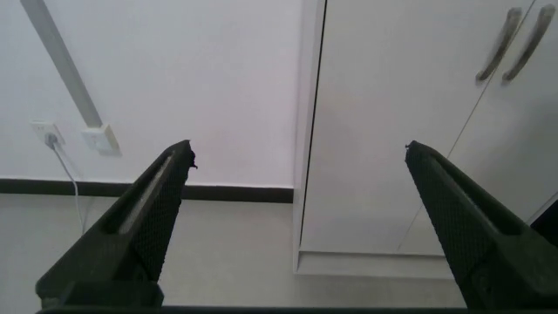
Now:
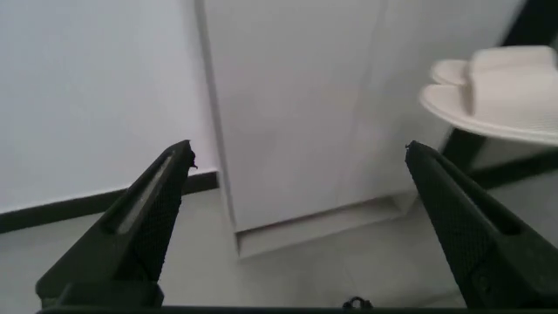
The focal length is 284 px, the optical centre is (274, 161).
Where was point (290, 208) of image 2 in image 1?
[355, 247]
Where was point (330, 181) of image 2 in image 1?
[398, 233]
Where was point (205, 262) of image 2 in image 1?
[268, 267]
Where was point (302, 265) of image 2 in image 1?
[352, 299]
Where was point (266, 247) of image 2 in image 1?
[323, 271]
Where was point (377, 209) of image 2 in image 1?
[440, 268]
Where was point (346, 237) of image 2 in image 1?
[402, 286]
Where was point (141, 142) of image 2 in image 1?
[242, 154]
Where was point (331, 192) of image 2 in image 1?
[397, 242]
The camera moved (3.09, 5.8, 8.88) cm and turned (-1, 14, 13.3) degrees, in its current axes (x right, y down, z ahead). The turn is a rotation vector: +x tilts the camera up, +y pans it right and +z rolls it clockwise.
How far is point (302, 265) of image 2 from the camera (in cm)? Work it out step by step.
In image 1: (352, 299)
Lens distortion: small
Corrected for the turn = (352, 299) rotated by (1, -14, -13.3) degrees = (308, 274)
Parallax in y = 274 − 265 = 9 px, too small to triangulate
Estimated depth ≈ 70.9 cm
